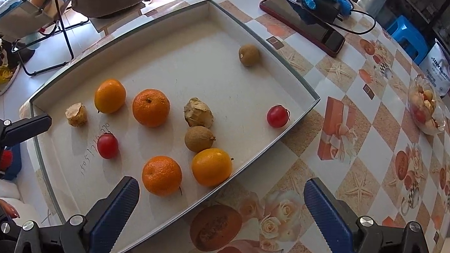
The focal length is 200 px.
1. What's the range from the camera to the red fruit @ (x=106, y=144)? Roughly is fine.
7 inches
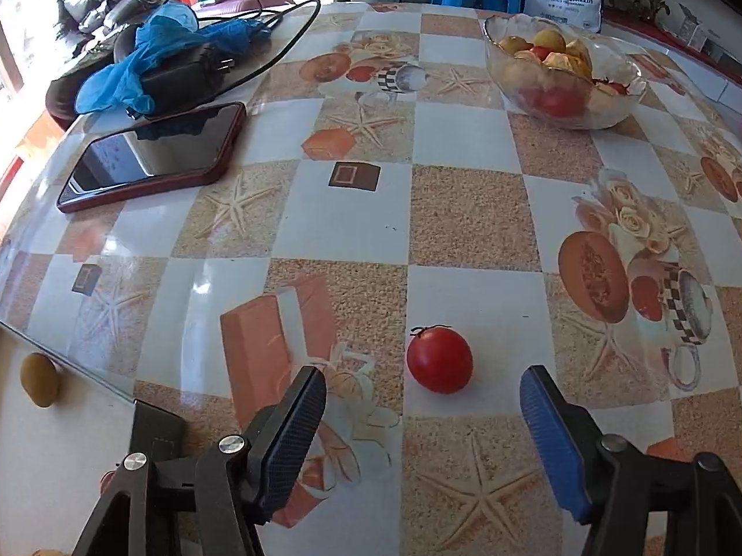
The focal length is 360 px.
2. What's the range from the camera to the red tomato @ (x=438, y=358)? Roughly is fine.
5 inches
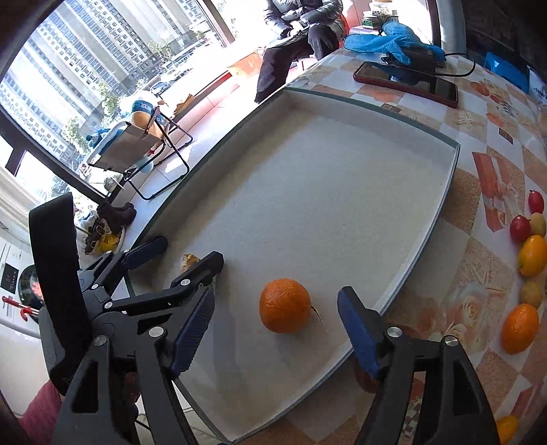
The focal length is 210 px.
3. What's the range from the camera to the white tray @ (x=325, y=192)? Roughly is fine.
7 inches
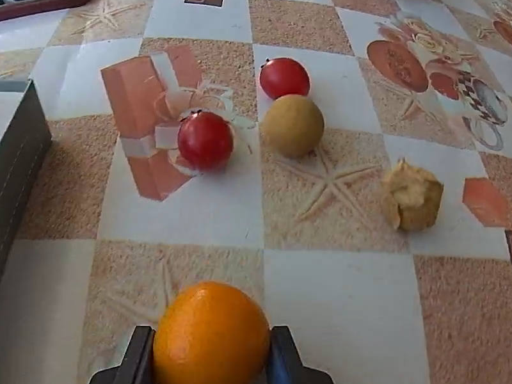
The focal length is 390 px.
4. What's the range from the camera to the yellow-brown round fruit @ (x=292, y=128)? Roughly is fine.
6 inches
